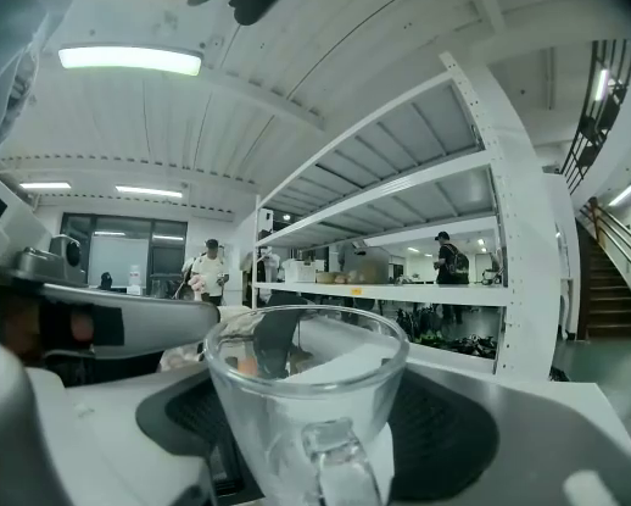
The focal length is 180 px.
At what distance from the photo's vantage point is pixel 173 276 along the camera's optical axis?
3.959 metres

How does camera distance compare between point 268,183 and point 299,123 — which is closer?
point 299,123

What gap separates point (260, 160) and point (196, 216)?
2.806 metres

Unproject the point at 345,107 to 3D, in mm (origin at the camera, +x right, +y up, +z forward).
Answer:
(307, 1507, 1662)

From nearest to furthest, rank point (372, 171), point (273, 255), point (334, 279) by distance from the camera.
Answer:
point (372, 171) → point (334, 279) → point (273, 255)

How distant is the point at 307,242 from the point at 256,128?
1577 millimetres

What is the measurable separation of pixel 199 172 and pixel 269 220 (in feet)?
9.350

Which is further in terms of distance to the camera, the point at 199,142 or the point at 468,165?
the point at 199,142

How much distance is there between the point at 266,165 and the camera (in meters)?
2.779

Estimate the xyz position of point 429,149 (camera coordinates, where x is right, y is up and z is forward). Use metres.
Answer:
(0.690, 0.647, 0.964)

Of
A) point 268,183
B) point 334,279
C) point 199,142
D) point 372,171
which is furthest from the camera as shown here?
point 268,183

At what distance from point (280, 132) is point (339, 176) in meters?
1.339

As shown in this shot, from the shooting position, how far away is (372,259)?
1146 millimetres

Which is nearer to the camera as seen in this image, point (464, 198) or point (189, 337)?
point (189, 337)

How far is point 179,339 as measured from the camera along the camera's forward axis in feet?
0.256

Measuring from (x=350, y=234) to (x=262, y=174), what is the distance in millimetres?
2353

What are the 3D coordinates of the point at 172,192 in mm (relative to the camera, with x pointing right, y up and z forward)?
(-2419, 1093, 2628)

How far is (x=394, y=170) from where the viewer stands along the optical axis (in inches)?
48.52

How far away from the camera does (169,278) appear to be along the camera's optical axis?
3.897m

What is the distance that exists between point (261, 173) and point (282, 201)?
5.333 ft

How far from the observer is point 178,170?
251.1cm

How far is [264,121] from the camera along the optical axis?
1896 mm

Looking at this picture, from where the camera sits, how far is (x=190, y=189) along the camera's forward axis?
10.850 ft
